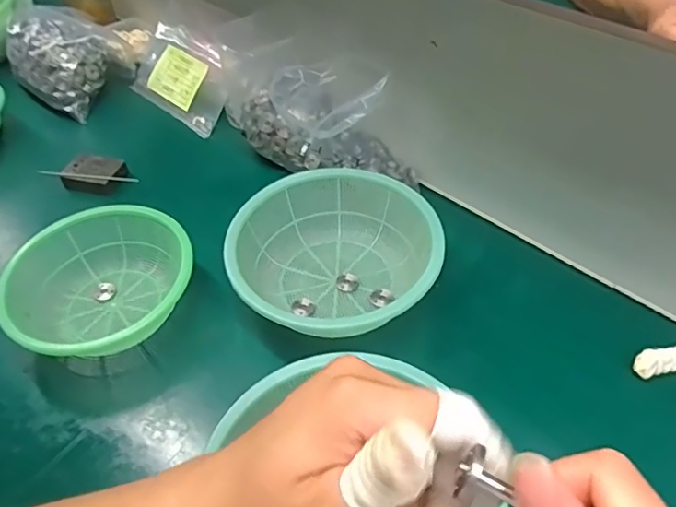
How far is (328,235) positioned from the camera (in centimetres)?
57.9

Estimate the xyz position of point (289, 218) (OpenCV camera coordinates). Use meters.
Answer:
(-0.049, -0.035, 0.566)

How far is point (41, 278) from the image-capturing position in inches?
20.67

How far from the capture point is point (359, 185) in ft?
1.876

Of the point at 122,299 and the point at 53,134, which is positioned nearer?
the point at 122,299

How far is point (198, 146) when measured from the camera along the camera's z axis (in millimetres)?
725

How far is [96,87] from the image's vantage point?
78.1 cm

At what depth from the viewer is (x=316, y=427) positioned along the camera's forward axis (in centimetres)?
20.9

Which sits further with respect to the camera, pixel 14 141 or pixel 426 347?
pixel 14 141

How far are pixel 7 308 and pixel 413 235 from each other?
1.185 ft

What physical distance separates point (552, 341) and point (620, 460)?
0.318 m

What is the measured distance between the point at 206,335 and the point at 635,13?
28.97 inches

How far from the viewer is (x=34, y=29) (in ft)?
2.493

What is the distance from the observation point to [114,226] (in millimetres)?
563

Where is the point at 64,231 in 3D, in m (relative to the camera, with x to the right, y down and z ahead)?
(-0.262, -0.021, 0.535)

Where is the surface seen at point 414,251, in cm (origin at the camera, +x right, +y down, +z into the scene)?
(7.1, -0.2, 51.8)

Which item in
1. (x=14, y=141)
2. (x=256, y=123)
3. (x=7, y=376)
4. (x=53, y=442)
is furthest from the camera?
(x=14, y=141)

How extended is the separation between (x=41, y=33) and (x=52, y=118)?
122 millimetres

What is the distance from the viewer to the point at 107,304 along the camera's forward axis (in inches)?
21.01

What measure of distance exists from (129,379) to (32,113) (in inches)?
17.18

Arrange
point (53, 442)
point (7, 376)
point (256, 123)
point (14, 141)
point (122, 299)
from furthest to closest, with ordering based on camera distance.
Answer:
point (14, 141) → point (256, 123) → point (122, 299) → point (7, 376) → point (53, 442)

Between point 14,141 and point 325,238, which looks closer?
point 325,238

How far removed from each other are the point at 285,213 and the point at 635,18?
23.73 inches
